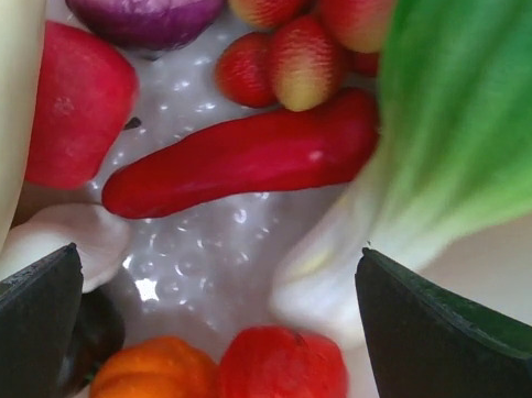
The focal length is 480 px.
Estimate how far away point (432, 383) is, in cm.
9.7
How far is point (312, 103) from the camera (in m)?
0.211
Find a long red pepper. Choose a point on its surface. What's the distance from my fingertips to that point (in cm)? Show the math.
Where the fingertips would meet: pixel (219, 259), depth: about 14.9 cm
Long red pepper: pixel (281, 150), depth: about 21.8 cm
Forward = object depth - fingertip depth = 21.8 - 14.9 = 6.9 cm
Right of the fingertips: about 2.8 cm
Down from the fingertips: about -4.2 cm
Distance = sqrt(forward^2 + right^2 + down^2) = sqrt(6.9^2 + 2.8^2 + (-4.2)^2) = 8.5 cm
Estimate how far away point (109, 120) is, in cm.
20.2
